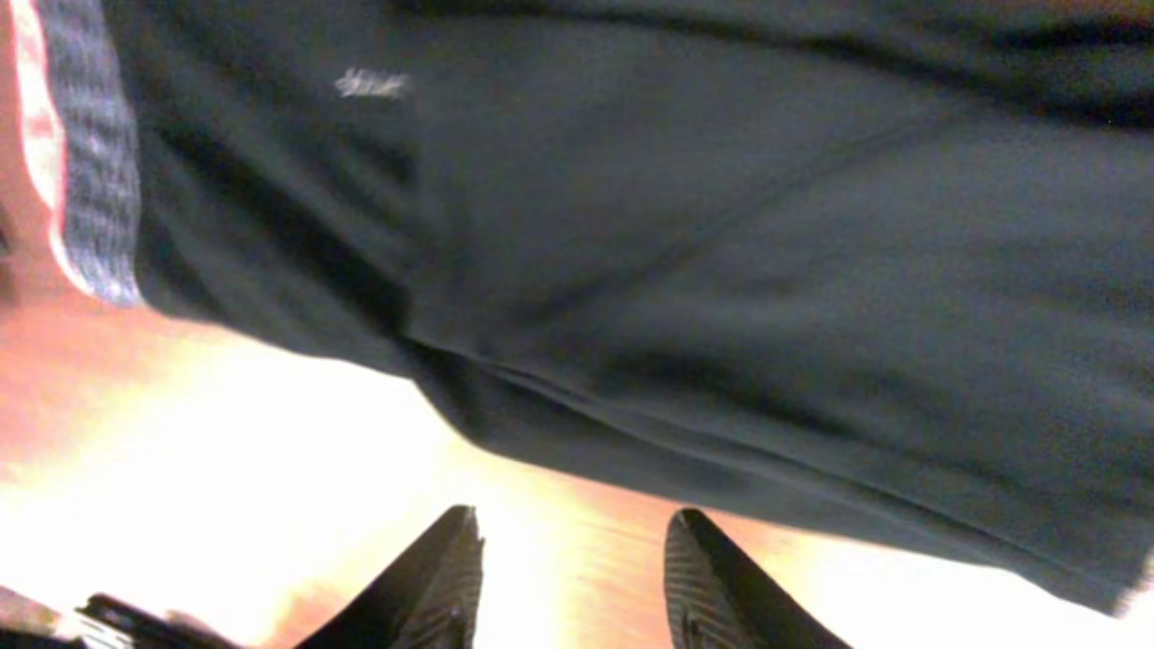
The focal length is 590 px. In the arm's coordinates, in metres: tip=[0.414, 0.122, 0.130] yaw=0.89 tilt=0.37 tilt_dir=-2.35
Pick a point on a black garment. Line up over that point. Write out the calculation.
Black garment: pixel (731, 240)
Going straight down, the gripper lands at: (713, 281)
Error right in the picture ≈ 0.005 m
Error up in the picture ≈ 0.016 m
Picture right, in the arm's axes = (cos(yaw), sin(yaw)) = (cos(0.89), sin(0.89)) = (0.629, 0.777)
Picture up, in the arm's axes = (-sin(yaw), cos(yaw)) = (-0.777, 0.629)
Move = error right × picture right + error up × picture up = 0.005 × (0.629, 0.777) + 0.016 × (-0.777, 0.629) = (-0.009, 0.014) m
Goal = tip + move = (0.414, 0.122) + (-0.009, 0.014) = (0.405, 0.136) m
Distance to move = √((-0.009)² + 0.014²) = 0.017 m
Lined up before moving (within 0.02 m)? 0.017 < 0.02, so yes
